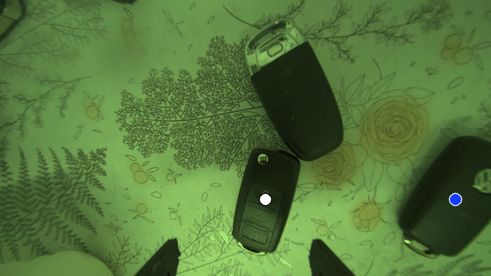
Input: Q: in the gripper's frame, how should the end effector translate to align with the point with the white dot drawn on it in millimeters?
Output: 13mm right, then 7mm up
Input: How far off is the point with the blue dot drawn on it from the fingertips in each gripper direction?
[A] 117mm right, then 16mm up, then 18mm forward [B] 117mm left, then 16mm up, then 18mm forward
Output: [A]
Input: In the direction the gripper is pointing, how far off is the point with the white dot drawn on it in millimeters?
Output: 27mm
